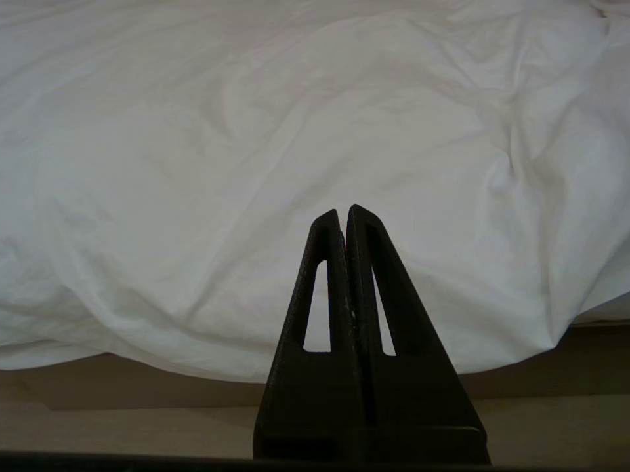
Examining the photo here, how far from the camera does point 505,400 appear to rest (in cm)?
81.0

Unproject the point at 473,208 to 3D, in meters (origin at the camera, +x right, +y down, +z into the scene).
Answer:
(0.140, -0.025, 0.377)

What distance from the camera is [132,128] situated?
1.506ft

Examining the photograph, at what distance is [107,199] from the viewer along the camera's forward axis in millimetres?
402

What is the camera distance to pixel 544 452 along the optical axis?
74.8 centimetres

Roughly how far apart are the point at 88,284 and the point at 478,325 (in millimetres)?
348

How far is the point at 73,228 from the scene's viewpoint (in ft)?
1.300

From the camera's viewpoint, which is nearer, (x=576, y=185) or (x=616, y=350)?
(x=576, y=185)

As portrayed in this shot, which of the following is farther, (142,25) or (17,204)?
(142,25)

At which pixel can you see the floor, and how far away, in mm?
(82, 419), 788 mm

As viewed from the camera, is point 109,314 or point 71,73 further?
point 71,73

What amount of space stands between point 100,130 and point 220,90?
0.144 meters

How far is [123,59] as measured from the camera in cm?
60.7

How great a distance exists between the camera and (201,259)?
1.262 feet

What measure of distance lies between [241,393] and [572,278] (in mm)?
628

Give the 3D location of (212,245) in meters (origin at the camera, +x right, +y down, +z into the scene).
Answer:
(-0.094, 0.008, 0.389)

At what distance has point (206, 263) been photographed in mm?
383

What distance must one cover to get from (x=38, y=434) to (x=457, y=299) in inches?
32.75
